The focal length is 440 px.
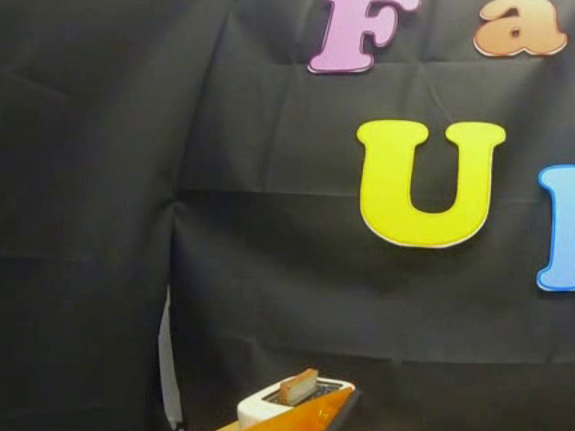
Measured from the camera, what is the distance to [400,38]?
1.007m

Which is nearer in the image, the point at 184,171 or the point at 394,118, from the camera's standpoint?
the point at 394,118

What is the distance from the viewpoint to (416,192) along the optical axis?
0.878m

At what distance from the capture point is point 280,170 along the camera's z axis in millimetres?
1004

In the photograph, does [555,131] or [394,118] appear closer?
[555,131]

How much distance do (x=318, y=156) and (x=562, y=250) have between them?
0.575 metres

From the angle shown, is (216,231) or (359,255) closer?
(359,255)

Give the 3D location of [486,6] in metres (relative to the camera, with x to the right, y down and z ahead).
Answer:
(0.462, -0.648, 0.947)

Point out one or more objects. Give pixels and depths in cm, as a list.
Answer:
- white toaster (260, 407): 54.5 cm

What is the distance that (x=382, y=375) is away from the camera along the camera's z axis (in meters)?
0.812

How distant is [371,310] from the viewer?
85.3 centimetres

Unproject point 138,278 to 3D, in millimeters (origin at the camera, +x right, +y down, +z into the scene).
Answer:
(-357, 153, 960)

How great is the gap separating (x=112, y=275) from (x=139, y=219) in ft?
0.524

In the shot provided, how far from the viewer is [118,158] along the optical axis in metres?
0.944

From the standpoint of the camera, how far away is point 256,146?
1.047 meters

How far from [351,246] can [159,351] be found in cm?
56.4

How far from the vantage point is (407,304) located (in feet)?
2.711

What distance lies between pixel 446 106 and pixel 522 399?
74.4 centimetres
